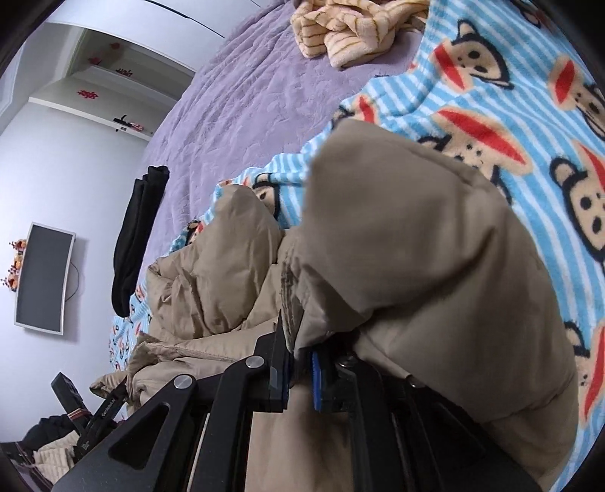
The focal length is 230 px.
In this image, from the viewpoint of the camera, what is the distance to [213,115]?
1.515 feet

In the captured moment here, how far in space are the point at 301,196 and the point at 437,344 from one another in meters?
0.20

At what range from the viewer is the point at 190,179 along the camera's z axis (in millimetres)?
443

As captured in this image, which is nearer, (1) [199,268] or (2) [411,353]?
(2) [411,353]

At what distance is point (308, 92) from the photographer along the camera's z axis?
0.28m

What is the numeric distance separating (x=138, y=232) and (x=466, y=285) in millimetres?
717

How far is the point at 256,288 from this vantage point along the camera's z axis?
20.6 cm

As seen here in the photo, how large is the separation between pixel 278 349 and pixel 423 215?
73 mm

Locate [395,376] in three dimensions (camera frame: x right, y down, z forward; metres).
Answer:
(0.036, 0.044, 0.072)

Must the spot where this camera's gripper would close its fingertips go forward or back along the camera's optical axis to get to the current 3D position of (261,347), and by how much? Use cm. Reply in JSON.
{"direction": "back", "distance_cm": 3.7}

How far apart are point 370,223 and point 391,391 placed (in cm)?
5.6

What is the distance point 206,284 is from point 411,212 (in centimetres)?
20.7

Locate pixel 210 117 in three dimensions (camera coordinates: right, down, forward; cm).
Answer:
(-21.1, -34.6, 46.8)

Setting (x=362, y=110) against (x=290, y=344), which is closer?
(x=290, y=344)

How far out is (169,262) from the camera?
297 millimetres

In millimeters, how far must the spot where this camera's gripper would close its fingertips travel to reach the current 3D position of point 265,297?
69

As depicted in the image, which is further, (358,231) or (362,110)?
(362,110)

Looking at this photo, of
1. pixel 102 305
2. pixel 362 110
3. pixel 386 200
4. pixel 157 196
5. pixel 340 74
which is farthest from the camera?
pixel 102 305

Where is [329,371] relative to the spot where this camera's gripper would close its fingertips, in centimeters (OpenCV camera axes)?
(1.1, 0.5, -5.3)

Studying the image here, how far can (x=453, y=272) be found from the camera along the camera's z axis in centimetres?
6.0

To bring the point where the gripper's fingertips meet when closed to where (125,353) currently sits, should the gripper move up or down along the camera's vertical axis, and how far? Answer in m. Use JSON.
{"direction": "down", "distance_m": 0.287}

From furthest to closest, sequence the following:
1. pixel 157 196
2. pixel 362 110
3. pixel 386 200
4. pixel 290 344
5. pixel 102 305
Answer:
pixel 102 305 → pixel 157 196 → pixel 362 110 → pixel 290 344 → pixel 386 200

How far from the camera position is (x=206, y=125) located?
471 millimetres

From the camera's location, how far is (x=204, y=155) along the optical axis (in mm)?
433

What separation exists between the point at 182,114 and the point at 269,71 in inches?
22.12

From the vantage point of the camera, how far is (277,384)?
7.0cm

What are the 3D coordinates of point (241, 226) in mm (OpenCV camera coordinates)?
(-49, -27, 199)
